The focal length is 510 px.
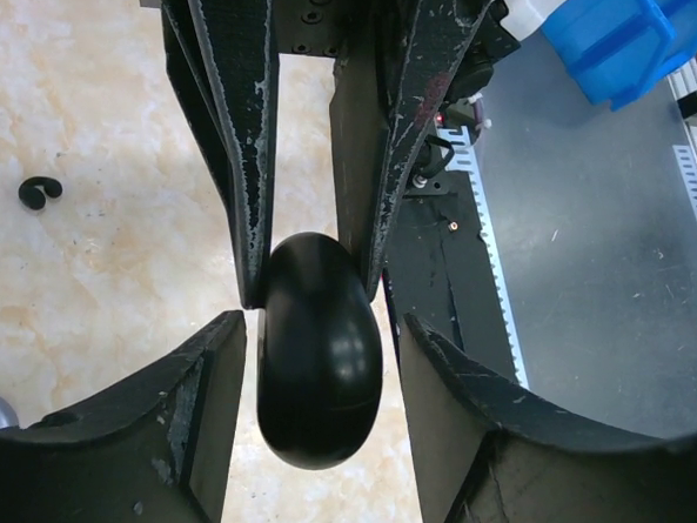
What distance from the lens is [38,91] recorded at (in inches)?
13.95

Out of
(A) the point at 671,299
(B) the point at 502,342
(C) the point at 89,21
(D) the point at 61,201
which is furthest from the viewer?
(A) the point at 671,299

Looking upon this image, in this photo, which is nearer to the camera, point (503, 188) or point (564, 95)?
point (503, 188)

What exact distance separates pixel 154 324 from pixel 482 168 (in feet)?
1.16

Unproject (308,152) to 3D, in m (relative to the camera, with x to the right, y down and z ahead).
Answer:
(-0.035, -0.096, 0.444)

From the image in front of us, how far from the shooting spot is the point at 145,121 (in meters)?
0.39

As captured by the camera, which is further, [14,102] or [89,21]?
[89,21]

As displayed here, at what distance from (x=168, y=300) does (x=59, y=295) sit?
0.233 feet

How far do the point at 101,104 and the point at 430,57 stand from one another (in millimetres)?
343

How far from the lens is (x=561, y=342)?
1.669 feet

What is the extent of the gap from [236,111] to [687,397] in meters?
0.63

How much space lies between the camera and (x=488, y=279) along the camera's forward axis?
1.597 feet

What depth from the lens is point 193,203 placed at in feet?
1.26

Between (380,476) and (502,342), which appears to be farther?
(502,342)

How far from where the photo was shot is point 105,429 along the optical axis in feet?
0.21

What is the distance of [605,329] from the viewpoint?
541mm

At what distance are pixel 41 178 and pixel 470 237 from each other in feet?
1.19

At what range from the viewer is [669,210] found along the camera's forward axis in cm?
64.8

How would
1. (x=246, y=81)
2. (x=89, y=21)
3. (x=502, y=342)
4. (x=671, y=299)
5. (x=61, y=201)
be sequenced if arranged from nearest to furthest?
1. (x=246, y=81)
2. (x=61, y=201)
3. (x=89, y=21)
4. (x=502, y=342)
5. (x=671, y=299)

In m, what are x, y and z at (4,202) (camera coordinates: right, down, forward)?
(-0.231, -0.040, 0.326)

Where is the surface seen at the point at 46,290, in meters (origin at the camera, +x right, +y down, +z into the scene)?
(-0.201, 0.019, 0.324)

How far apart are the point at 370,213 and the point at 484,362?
37.0 cm

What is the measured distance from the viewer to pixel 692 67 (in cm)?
75.7
